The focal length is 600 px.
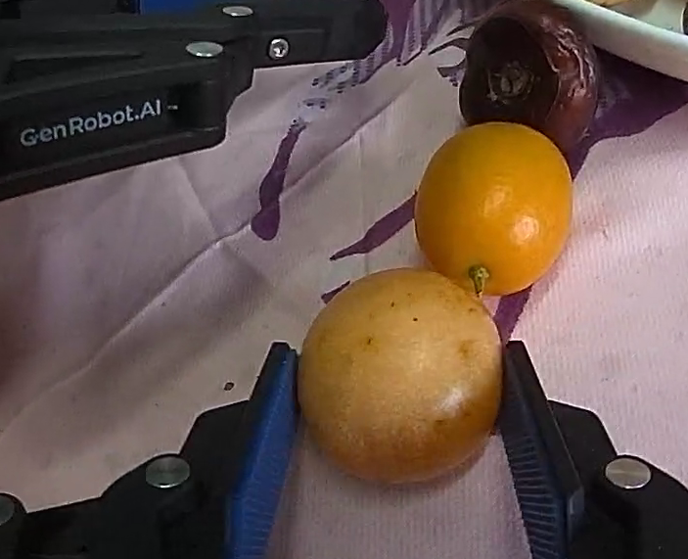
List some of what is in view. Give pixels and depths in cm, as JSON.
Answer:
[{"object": "yellow-orange round fruit", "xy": [402, 373], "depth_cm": 10.6}, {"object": "orange fruit", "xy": [492, 207], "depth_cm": 12.0}, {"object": "dark purple fruit", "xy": [529, 74], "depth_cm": 13.8}]

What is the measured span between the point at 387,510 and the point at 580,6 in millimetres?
129

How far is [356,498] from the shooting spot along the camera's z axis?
12.5 cm

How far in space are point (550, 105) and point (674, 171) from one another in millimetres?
41

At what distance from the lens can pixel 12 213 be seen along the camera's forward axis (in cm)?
21.6

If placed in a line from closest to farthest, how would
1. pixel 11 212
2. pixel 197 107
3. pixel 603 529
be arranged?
pixel 603 529, pixel 197 107, pixel 11 212

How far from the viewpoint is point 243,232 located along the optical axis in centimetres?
17.6

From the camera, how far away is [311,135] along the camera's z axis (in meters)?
0.190

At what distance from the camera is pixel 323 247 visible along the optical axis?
0.542 ft

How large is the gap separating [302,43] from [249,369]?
8.1 cm

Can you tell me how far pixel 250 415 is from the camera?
0.097m

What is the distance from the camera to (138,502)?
0.074 meters

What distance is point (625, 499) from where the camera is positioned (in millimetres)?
70

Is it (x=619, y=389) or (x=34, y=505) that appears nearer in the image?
(x=619, y=389)

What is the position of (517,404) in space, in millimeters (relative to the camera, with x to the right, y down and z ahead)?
(29, 22, 100)

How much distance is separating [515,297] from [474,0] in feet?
0.402

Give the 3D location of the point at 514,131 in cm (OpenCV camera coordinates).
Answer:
(3.8, -3.3, 12.8)
